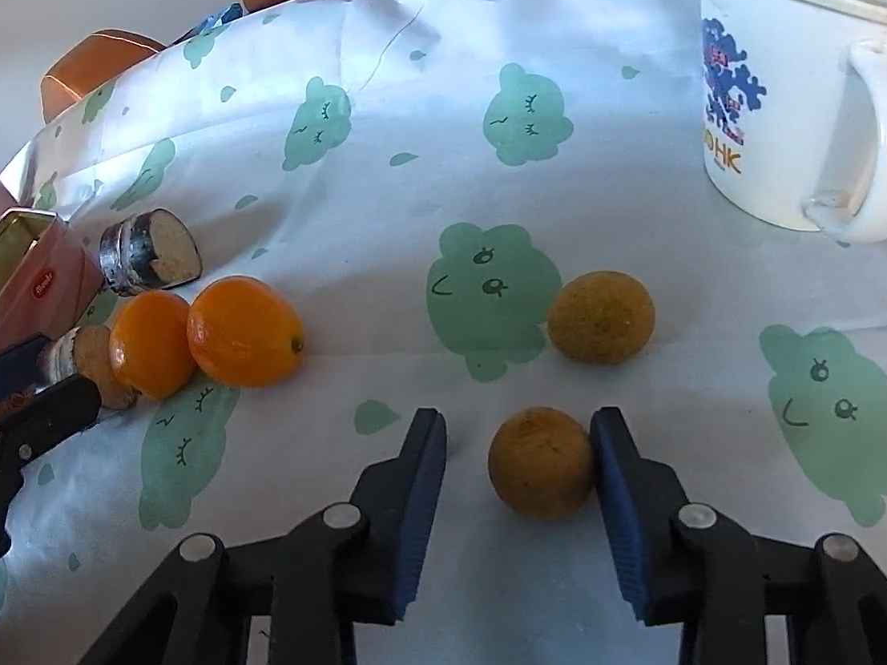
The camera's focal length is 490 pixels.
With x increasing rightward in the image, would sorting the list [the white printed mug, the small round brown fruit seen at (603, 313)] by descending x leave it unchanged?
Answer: yes
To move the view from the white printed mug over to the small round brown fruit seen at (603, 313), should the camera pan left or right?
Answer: left
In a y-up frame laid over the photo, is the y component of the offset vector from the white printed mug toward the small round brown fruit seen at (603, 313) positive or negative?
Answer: negative
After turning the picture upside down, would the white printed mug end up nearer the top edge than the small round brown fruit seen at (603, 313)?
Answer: no
